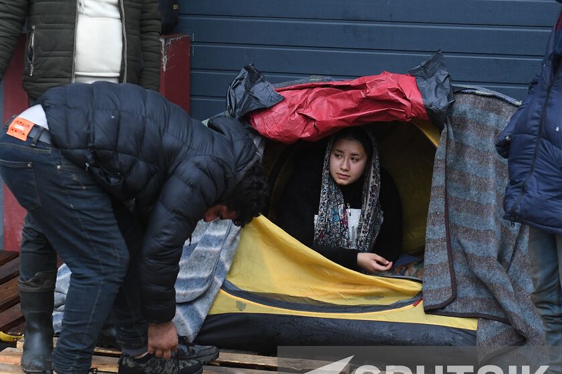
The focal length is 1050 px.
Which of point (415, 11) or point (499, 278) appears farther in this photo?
point (415, 11)

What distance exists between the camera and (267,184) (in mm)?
3477

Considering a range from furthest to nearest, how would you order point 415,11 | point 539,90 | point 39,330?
point 415,11, point 39,330, point 539,90

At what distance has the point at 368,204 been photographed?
4.65 meters

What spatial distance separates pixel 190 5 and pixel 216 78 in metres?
0.43

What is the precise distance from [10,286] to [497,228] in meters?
2.35

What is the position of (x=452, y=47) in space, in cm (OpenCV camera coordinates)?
(89, -72, 550)

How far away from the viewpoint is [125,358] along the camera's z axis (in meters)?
3.91

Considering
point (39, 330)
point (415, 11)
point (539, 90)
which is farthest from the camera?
point (415, 11)

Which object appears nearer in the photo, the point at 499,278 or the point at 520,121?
the point at 520,121

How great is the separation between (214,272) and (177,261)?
38.2 inches

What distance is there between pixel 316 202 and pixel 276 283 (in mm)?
458

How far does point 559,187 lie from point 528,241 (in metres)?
0.50

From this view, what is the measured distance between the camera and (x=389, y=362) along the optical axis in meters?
4.24

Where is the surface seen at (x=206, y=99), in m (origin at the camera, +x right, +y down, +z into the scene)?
(-0.41, -0.49, 5.81)

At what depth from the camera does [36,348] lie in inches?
158

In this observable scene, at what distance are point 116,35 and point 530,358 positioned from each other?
2055 mm

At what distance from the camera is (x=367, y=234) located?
466 cm

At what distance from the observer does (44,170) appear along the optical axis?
11.2ft

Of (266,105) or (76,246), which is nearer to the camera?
(76,246)

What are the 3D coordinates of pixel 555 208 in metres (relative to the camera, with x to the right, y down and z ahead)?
(0.84, 0.06, 3.26)

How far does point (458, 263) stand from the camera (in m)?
4.33

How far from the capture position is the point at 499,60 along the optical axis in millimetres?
5464
